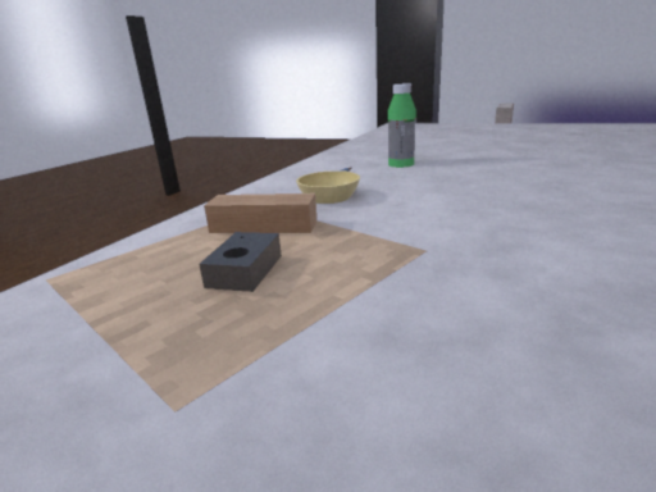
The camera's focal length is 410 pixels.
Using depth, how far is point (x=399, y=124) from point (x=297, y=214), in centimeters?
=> approx. 34cm
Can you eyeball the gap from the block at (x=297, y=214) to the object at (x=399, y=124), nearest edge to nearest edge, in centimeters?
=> approx. 29cm
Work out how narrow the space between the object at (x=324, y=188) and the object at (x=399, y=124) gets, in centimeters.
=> approx. 16cm
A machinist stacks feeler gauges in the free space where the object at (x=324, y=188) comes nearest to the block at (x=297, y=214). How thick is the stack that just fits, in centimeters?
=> approx. 5cm
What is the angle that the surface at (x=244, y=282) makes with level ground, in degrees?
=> approx. 90 deg
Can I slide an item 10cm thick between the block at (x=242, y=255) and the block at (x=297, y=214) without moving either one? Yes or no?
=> no
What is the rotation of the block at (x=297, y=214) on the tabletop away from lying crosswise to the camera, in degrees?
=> approx. 8 deg
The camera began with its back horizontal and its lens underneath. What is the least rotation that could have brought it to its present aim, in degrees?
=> approx. 67 deg
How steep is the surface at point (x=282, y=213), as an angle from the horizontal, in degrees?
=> approx. 90 deg
